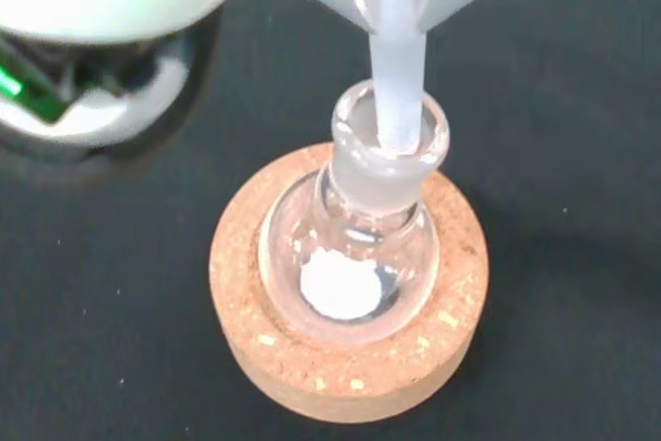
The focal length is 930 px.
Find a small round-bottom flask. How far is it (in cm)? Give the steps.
Location: (351, 250)
Opposite edges: (282, 196), (436, 234)
Span in the image = sqrt((436 - 282)^2 + (234 - 196)^2) = 159 px
Real span: about 4.4 cm
Distance = focal length * real span / span in the image = 930 * 4.4 / 159 = 25.7 cm
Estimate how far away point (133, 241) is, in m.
0.294
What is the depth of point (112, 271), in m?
0.290
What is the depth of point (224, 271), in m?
0.261
